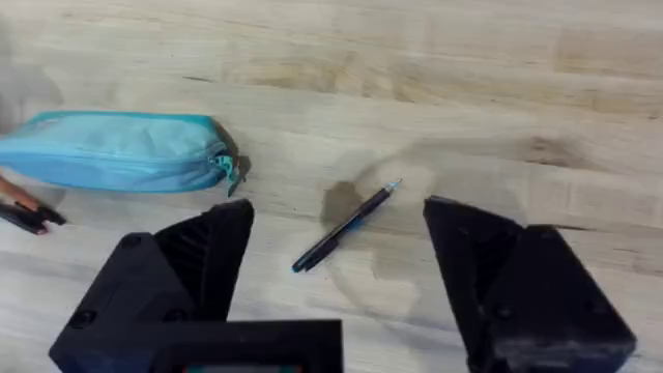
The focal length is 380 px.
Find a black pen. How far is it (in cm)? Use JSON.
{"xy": [345, 227], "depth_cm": 39.1}
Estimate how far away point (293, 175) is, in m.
0.403
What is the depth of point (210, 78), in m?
0.414
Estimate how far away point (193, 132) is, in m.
0.371
